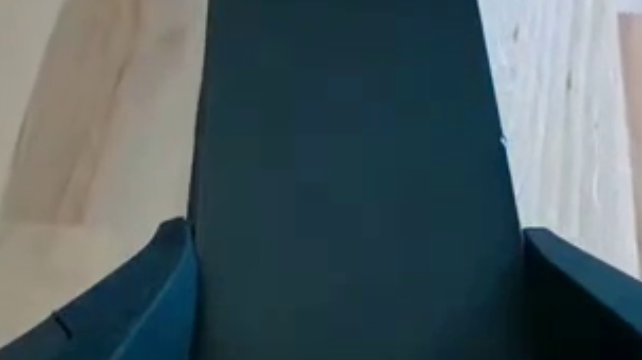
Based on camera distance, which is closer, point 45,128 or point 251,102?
point 251,102

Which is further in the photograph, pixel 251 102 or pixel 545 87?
pixel 545 87

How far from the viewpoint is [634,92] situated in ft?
0.647

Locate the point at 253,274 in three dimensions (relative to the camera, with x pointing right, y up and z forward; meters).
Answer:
(-0.009, -0.013, 0.093)

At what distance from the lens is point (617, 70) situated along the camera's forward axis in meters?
0.200

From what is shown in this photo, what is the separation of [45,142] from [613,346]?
173 millimetres

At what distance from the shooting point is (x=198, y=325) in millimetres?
91

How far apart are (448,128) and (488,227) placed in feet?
0.052

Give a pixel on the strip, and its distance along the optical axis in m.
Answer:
[337,189], 0.098 m

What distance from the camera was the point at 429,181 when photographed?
9.9 centimetres

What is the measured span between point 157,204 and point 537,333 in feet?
0.412

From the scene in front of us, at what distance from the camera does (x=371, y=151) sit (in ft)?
0.330

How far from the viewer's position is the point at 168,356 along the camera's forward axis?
82 mm

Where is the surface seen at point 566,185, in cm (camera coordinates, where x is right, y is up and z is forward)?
(6.6, -0.1, 18.9)

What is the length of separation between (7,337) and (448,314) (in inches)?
5.41

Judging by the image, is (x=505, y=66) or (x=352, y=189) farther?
(x=505, y=66)

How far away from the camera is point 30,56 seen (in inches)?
8.48

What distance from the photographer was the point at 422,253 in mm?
95
